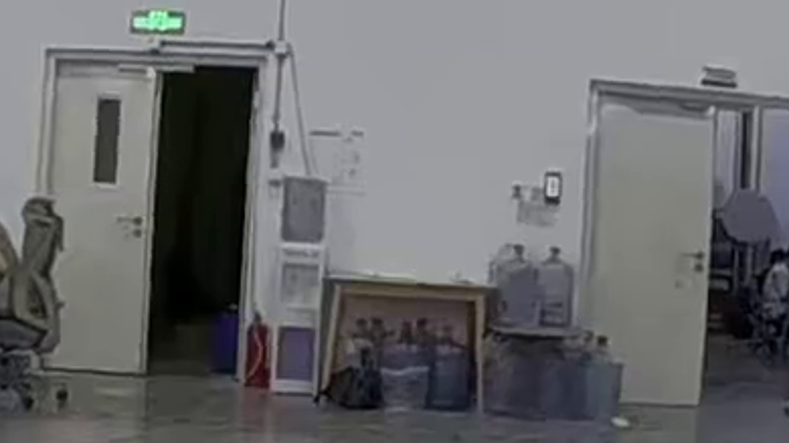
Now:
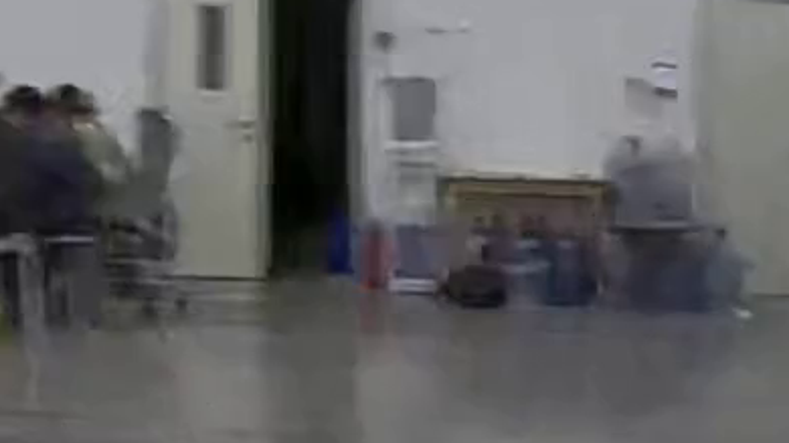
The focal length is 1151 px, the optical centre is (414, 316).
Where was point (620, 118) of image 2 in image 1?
[506, 225]
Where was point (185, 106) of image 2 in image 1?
[75, 197]
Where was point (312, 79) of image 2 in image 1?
[205, 177]
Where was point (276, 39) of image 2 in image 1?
[169, 134]
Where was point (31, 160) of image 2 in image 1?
out of view
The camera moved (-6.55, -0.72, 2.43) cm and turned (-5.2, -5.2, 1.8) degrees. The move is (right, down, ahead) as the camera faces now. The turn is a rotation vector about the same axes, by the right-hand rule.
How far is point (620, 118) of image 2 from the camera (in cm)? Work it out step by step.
Same point in image 1: (506, 225)
Lens distortion: small
With the camera's turn undone = (506, 225) rotated by (5.2, 5.2, -1.8) degrees = (609, 113)
Shift in x = 609 - 620 = -11 px
Pixels from centre = 609 - 414 = 195 px
Depth = (focal length * move right - pixels from centre * move ahead) / shift = (1151 * (-6.55) - 195 * 2.43) / (-11) = (-7539.05 - 473.85) / (-11) = -8012.9 / (-11) = 728.4 cm
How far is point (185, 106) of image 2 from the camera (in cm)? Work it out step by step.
Same point in image 1: (75, 197)
Lens distortion: too large to triangulate
Estimated depth: about 737.3 cm
